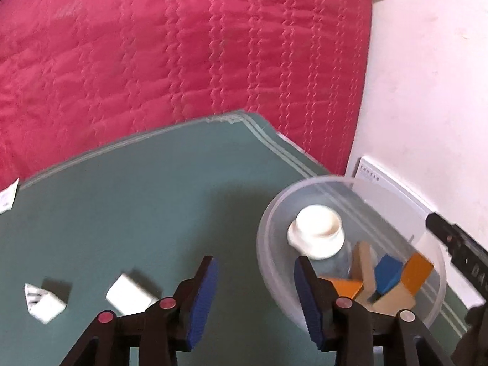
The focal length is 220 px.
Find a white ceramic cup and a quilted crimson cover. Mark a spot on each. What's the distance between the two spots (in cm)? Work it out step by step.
White ceramic cup: at (316, 230), depth ≈ 22.5 cm
Quilted crimson cover: at (171, 43), depth ≈ 35.5 cm
Offset in the image plane ≈ 45.1 cm
Depth offset = 35.5 − 22.5 = 13.0 cm
Distance = √(offset in the image plane² + depth offset²) = √(45.1² + 13.0²) = 46.9 cm
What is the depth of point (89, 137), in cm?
38.1
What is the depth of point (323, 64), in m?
0.555
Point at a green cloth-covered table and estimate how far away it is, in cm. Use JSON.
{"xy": [121, 217], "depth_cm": 25.3}
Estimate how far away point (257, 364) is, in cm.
14.5
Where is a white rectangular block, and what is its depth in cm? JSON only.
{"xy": [128, 294], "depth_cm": 15.9}
